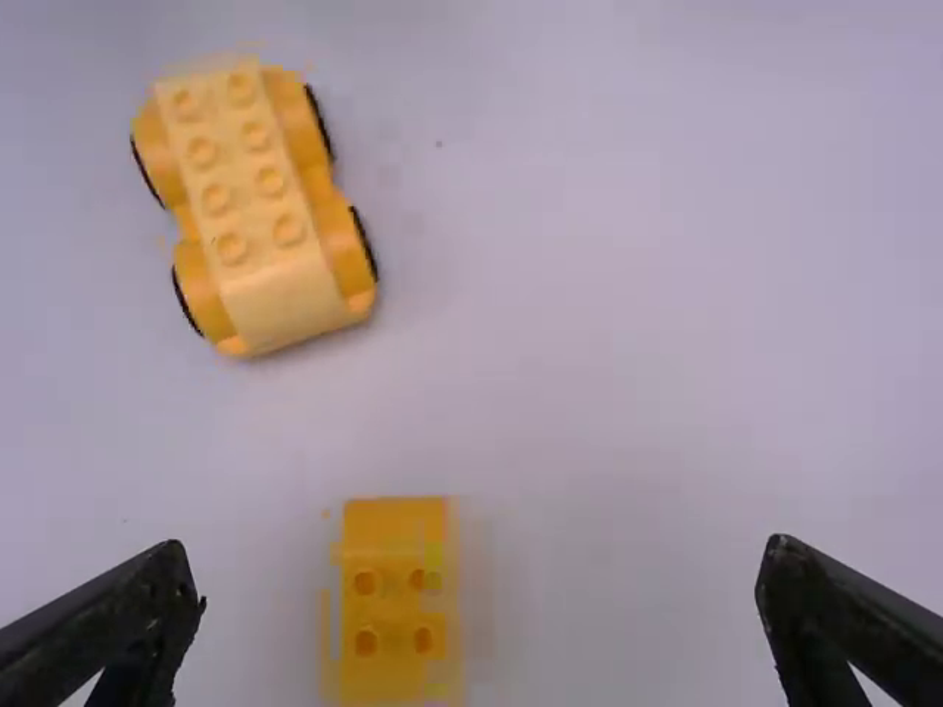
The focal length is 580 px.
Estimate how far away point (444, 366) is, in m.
0.203
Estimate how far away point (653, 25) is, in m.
0.241
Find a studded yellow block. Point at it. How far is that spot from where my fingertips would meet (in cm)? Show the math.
Where the fingertips would meet: at (477, 572), depth ≈ 9.5 cm
Studded yellow block: at (273, 265), depth ≈ 16.4 cm
Ahead = object depth − fingertip depth = 16.4 − 9.5 = 6.9 cm
Right of the fingertips ≈ -5.8 cm
Down from the fingertips ≈ -6.2 cm
Distance = √(ahead² + right² + down²) = √(6.9² + (-5.8)² + (-6.2)²) = 10.9 cm
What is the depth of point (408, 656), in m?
0.163
